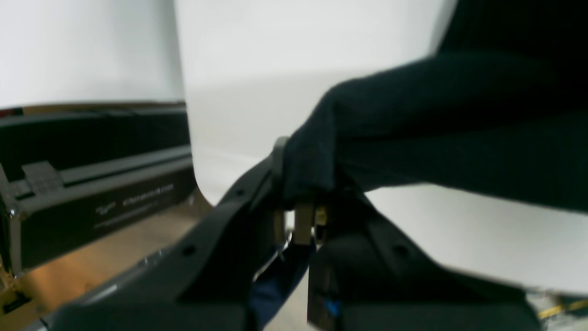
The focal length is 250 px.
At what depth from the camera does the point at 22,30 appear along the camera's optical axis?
310 mm

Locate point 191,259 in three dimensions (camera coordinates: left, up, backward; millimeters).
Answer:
(26, -22, -60)

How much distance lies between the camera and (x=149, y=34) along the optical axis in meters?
0.412

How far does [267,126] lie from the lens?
26.0cm

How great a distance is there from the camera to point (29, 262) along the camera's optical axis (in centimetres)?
80.8

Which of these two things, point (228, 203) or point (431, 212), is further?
point (431, 212)

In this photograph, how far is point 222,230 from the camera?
0.228 ft

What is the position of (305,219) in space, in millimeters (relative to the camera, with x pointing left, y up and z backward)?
(-2, -20, -97)

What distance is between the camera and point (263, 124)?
0.262 metres

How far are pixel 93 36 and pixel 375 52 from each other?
1.354ft

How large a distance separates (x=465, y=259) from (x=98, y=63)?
534mm

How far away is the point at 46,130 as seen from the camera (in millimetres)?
740

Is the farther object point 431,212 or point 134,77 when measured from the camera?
point 134,77

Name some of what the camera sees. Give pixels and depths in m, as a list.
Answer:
- black case (92, 183): 0.780 m

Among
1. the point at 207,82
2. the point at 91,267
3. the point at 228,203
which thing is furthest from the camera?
the point at 91,267

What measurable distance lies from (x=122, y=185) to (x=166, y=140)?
0.248 metres

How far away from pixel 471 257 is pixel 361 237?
182 millimetres

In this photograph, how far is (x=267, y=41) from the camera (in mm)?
240
